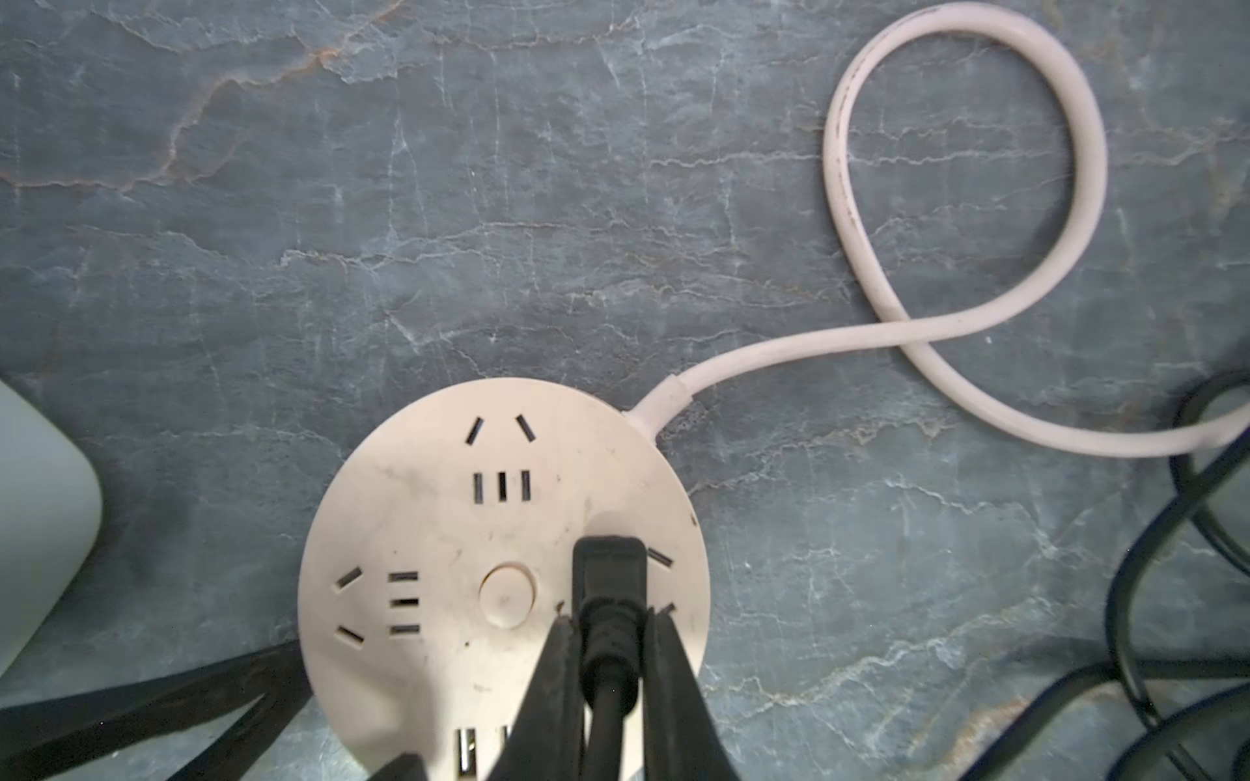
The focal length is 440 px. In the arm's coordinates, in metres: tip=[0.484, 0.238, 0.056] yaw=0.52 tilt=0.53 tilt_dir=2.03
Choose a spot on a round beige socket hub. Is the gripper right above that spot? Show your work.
Round beige socket hub: at (420, 541)
Where the gripper would land: (614, 637)
Gap right in the picture ~ -0.051 m
Gap up in the picture ~ 0.014 m
Picture right, in the arm's axes = (cos(yaw), sin(yaw)) = (cos(0.52), sin(0.52)) = (0.868, 0.497)
Picture up, in the arm's axes = (-sin(yaw), cos(yaw)) = (-0.497, 0.868)
Move = gap right * picture right + gap up * picture up = -0.051 * (0.868, 0.497) + 0.014 * (-0.497, 0.868) = (-0.051, -0.013) m
New position = tip + move = (0.484, 0.238) + (-0.051, -0.013) = (0.433, 0.225) m
Distance to move = sqrt((-0.051)**2 + (-0.013)**2) = 0.053 m
Lined up (within 0.02 m)? 0.053 >= 0.02, so no
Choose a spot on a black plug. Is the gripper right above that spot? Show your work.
Black plug: at (609, 567)
Where the gripper would land: (614, 637)
Gap right in the picture ~ -0.001 m
Gap up in the picture ~ 0.011 m
Picture right, in the arm's axes = (cos(yaw), sin(yaw)) = (cos(0.52), sin(0.52)) = (0.868, 0.497)
Picture up, in the arm's axes = (-sin(yaw), cos(yaw)) = (-0.497, 0.868)
Move = gap right * picture right + gap up * picture up = -0.001 * (0.868, 0.497) + 0.011 * (-0.497, 0.868) = (-0.006, 0.009) m
New position = tip + move = (0.484, 0.238) + (-0.006, 0.009) = (0.478, 0.247) m
Distance to move = sqrt((-0.006)**2 + 0.009**2) = 0.011 m
Lined up (within 0.02 m)? 0.011 < 0.02, so yes
